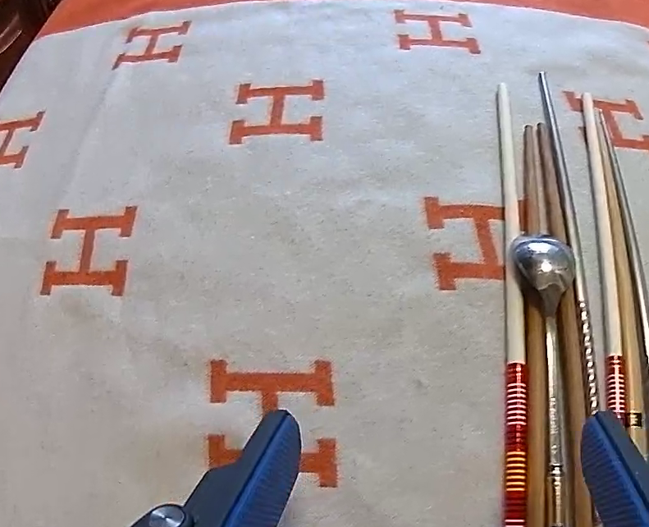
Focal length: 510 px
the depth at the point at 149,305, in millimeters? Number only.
195
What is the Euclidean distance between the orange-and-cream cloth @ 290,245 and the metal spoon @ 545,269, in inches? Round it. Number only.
4
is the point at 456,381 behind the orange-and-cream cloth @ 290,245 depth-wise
No.
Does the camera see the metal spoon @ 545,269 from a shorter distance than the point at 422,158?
Yes.
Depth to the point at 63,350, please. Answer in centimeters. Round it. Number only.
19
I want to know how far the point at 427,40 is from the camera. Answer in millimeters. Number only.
264
